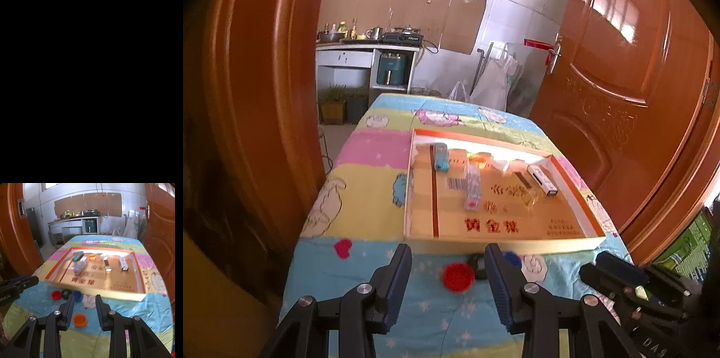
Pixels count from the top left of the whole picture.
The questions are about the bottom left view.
What's the front-to-back distance from the surface at (128,310) to the surface at (142,267), relative to the camera, in inches?
=> Approximately 4.6 inches
What's the spatial distance between the orange cap seen at (79,320) and the surface at (119,261), in inches?
=> Approximately 10.1 inches
The surface at (75,309) is how far from the camera, in inches?
=> Approximately 7.4 inches
